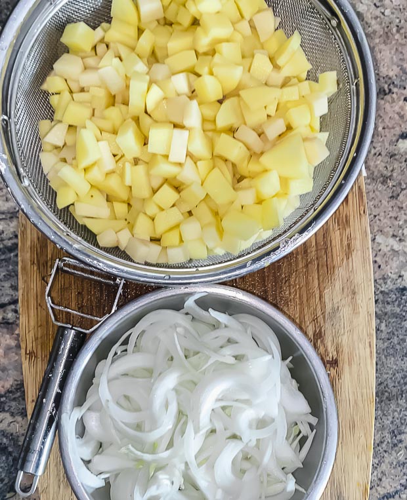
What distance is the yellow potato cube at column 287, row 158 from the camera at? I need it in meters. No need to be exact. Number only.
0.50
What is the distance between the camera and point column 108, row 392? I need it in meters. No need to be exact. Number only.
0.51
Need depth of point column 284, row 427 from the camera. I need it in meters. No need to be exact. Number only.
0.52
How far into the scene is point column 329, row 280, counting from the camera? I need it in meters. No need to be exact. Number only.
0.55
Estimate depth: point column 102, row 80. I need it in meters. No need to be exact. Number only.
0.52
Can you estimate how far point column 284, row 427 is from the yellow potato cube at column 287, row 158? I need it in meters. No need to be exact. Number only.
0.18
